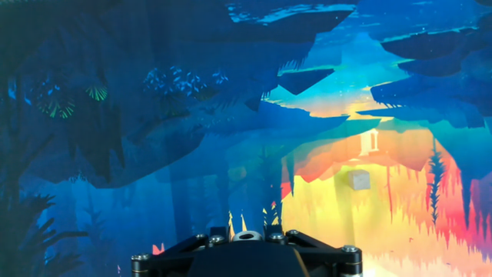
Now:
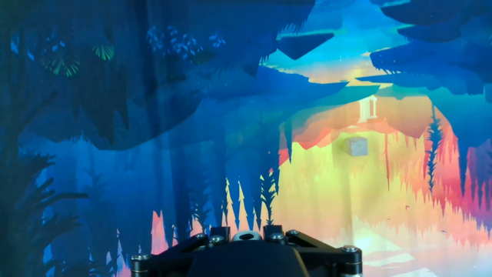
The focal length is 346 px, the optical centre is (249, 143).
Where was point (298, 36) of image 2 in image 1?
[299, 72]
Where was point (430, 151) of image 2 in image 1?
[433, 184]
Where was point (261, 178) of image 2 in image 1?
[264, 211]
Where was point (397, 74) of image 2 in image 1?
[398, 107]
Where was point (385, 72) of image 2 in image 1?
[386, 106]
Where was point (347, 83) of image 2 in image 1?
[347, 117]
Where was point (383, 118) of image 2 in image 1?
[385, 151]
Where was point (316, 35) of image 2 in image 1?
[316, 70]
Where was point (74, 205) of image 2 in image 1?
[76, 241]
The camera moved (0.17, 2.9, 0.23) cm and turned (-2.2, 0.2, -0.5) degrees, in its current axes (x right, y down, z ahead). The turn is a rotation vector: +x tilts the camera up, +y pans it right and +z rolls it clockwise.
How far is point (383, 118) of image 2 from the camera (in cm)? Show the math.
Same point in image 1: (385, 151)
Lens distortion: small
Without the rotation = (385, 151) rotated by (2.2, -0.2, 0.5) degrees = (384, 139)
Disparity in y = 139 − 118 = 21 px
Pixels from centre = 139 − 143 = -4 px
Depth = (focal length × move down − pixels from centre × move ahead) / disparity = (346 × 2.9 − (-4) × 0.23) / 21 = (1003.4 − (-0.92)) / 21 = 1004.32 / 21 = 47.8 cm
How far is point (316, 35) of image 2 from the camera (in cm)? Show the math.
Same point in image 1: (316, 70)
Lens distortion: small
Without the rotation = (316, 70) rotated by (2.2, -0.2, 0.5) degrees = (316, 57)
Disparity in y = 57 − 35 = 22 px
Pixels from centre = 57 − 143 = -86 px
Depth = (focal length × move down − pixels from centre × move ahead) / disparity = (346 × 2.9 − (-86) × 0.23) / 22 = (1003.4 − (-19.78)) / 22 = 1023.18 / 22 = 46.5 cm
